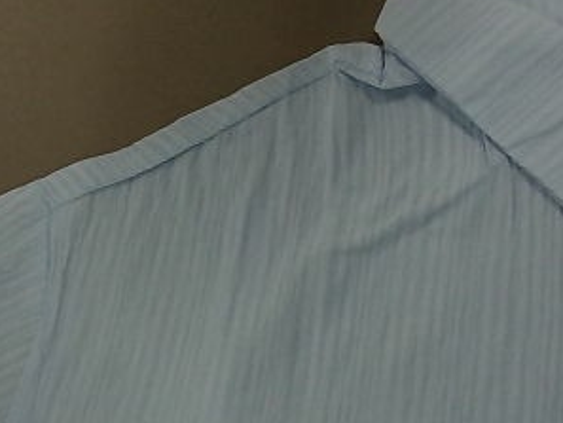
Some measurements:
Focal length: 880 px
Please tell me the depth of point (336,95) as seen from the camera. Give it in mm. 350 millimeters
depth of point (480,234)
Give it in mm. 321 millimeters
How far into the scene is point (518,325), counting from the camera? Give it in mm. 308 millimeters
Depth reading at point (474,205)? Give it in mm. 324 millimeters
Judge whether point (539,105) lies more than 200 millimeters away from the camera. yes
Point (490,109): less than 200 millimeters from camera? no
